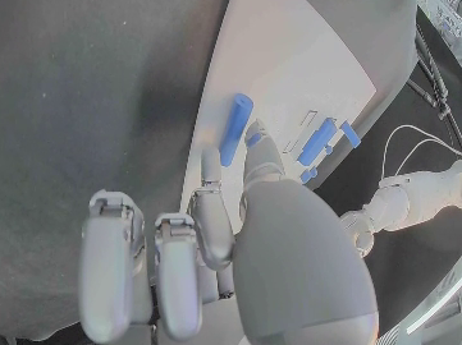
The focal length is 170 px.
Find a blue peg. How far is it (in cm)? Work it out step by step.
Position in the image: (236, 129)
Opposite edges: (225, 166), (245, 95)
Size in the image = √((245 − 225)² + (166 − 95)²) = 74 px
Physical size ≈ 5.1 cm
Depth = focal length × physical size / size in the image = 170 × 5.1 / 74 = 11.7 cm
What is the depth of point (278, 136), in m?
0.189
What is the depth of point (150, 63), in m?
0.066
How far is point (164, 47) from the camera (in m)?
0.065
